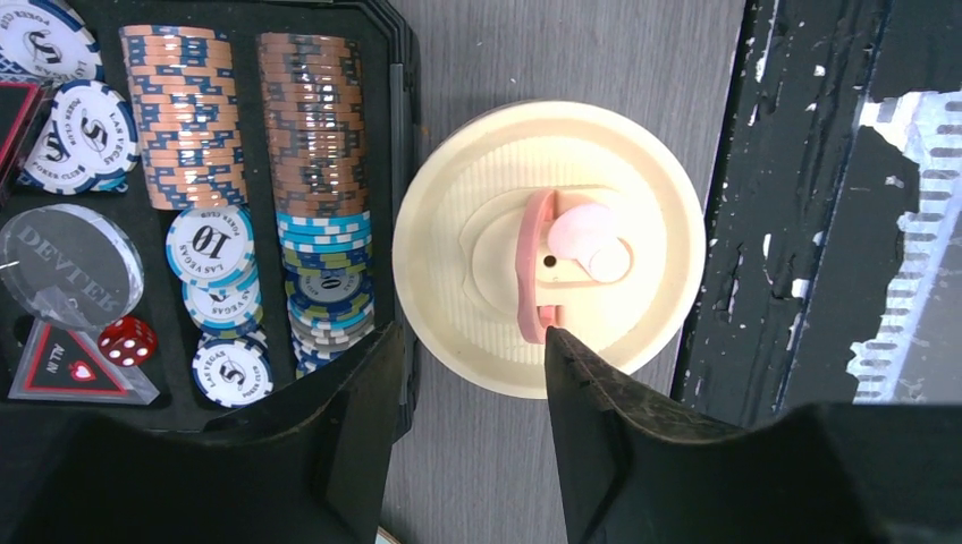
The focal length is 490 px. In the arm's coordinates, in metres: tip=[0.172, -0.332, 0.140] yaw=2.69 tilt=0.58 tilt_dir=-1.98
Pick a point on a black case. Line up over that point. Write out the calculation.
Black case: pixel (389, 56)
Spot straight below the gripper: (476, 292)
Offset right in the image: about -0.035 m
Offset up in the image: about 0.088 m
Image right, in the arm's axes = (cos(yaw), sin(yaw)) = (cos(2.69), sin(2.69)) = (-0.900, 0.436)
Image up, in the arm's axes = (-sin(yaw), cos(yaw)) = (-0.436, -0.900)
Move = offset right * image right + offset up * image up = -0.035 * (-0.900, 0.436) + 0.088 * (-0.436, -0.900) = (-0.007, -0.094) m
New position = tip + move = (0.172, -0.332) + (-0.007, -0.094) = (0.165, -0.426) m
Length of the move = sqrt((-0.007)^2 + (-0.094)^2) = 0.094 m
Lined up before moving (within 0.02 m)? 0.094 >= 0.02, so no
